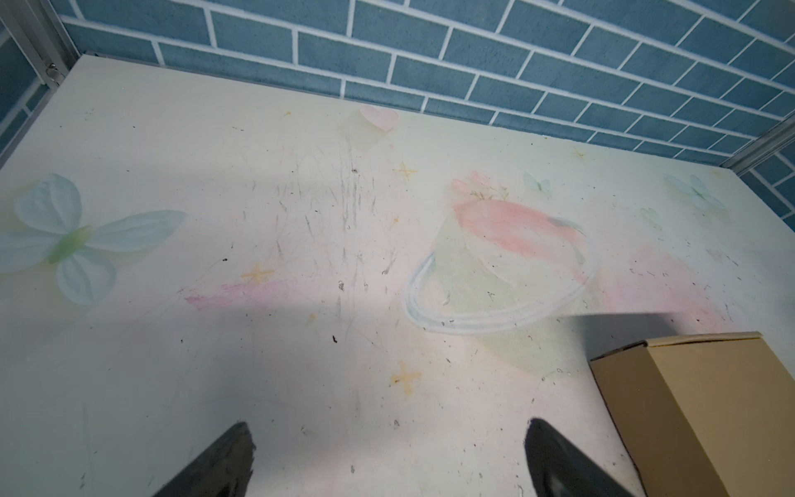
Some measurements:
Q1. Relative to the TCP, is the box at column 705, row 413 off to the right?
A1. Yes

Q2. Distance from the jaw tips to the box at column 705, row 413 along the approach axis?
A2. 70 mm

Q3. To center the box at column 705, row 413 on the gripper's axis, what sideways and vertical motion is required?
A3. Right by 228 mm, down by 84 mm

